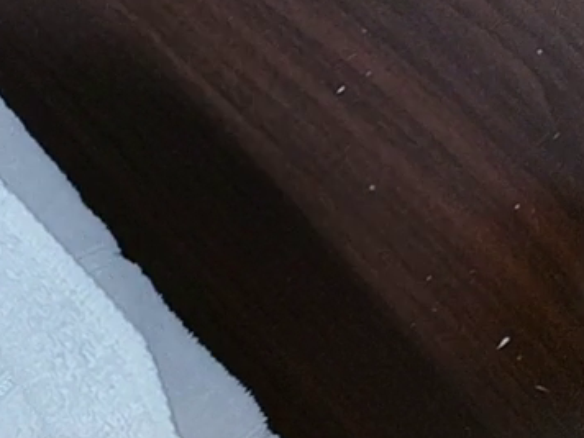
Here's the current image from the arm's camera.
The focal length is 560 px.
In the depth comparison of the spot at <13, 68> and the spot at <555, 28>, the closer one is the spot at <13, 68>.
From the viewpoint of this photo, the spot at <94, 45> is 19.3cm away.
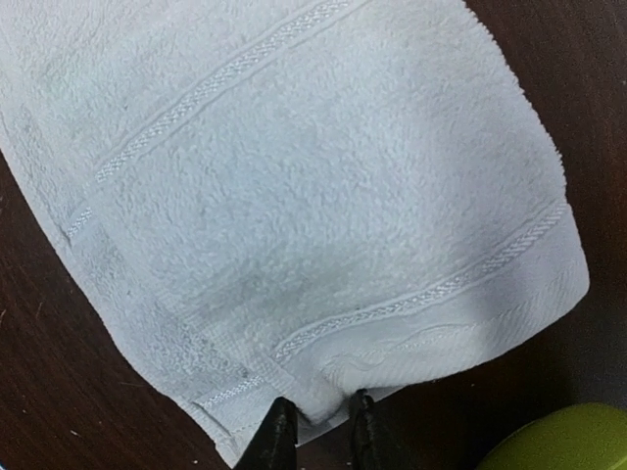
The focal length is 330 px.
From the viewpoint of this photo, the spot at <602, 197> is 8.9cm away.
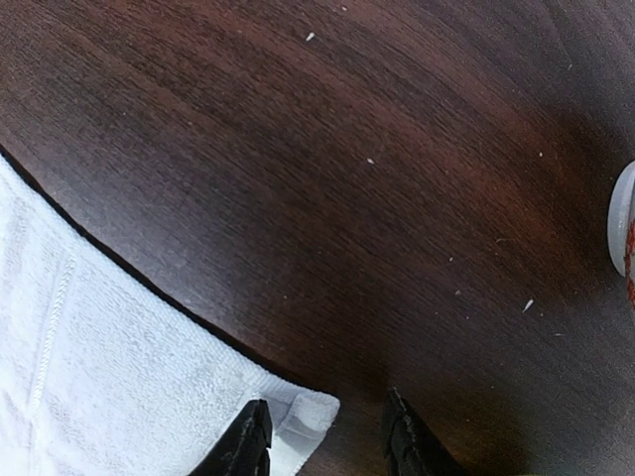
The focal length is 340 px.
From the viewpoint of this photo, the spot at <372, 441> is 10.3cm away.
